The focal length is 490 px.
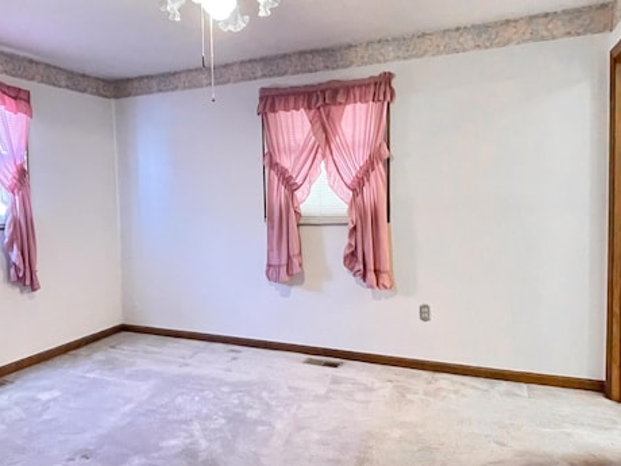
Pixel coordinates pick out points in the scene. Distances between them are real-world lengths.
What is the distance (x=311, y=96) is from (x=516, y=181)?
160cm

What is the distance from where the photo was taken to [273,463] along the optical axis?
242cm

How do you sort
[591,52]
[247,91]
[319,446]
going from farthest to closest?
1. [247,91]
2. [591,52]
3. [319,446]

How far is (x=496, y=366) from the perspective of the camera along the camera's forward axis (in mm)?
3540

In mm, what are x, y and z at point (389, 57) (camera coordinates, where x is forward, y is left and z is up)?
(3592, -578, 1299)

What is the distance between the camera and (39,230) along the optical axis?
12.6 ft

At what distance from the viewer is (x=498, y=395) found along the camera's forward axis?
10.7 ft

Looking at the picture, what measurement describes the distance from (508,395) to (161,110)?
359cm

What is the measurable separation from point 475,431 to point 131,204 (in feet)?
11.5

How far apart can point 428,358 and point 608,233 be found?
1454mm

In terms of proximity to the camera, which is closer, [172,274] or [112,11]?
[112,11]

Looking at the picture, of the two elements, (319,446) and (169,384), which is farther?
(169,384)

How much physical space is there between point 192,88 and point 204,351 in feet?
7.55

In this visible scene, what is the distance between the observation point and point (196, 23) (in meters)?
3.08

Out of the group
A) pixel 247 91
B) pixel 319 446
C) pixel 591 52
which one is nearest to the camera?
pixel 319 446

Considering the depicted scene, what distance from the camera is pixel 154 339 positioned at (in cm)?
445

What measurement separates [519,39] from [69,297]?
4.05m

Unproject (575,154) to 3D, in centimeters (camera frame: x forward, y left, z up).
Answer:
(323, -170, 51)

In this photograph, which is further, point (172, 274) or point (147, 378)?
point (172, 274)

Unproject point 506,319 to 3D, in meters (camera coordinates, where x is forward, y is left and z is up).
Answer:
(3.48, -1.35, -0.59)

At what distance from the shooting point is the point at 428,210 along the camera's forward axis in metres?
3.59

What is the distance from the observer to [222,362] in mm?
3839

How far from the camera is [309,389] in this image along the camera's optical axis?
3.31 m
